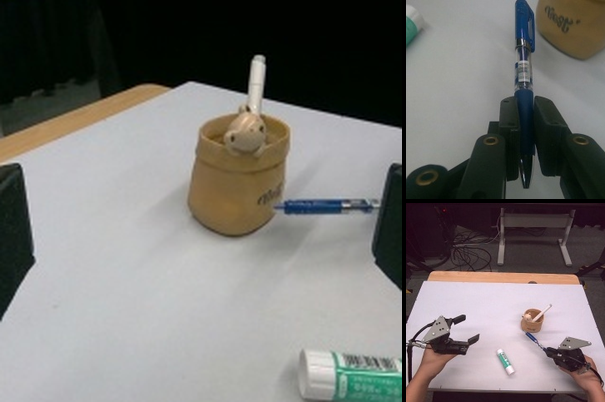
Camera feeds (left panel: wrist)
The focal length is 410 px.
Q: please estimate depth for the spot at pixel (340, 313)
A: 278 mm
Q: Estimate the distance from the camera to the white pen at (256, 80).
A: 356 mm
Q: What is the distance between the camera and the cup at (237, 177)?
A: 314 mm
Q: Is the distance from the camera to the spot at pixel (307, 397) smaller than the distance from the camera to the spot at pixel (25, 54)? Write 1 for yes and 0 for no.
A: 1
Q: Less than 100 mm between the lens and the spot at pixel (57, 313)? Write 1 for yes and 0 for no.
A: 0
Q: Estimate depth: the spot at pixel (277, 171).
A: 329 mm
